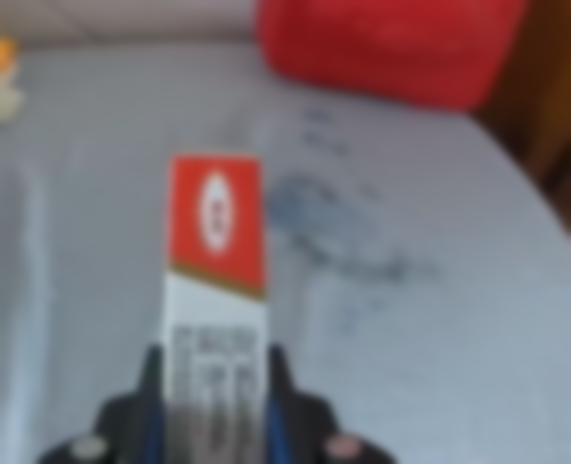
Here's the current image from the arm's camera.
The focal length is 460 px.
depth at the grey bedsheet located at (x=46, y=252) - 34 centimetres.
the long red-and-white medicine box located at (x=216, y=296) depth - 11 centimetres.
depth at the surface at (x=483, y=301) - 40 centimetres.
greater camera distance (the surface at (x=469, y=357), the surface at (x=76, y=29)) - The surface at (x=76, y=29).
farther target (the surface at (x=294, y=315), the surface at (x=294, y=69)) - The surface at (x=294, y=69).
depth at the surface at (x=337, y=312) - 36 centimetres.
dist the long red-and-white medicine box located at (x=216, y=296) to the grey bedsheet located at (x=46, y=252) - 30 centimetres.
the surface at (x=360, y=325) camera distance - 36 centimetres.
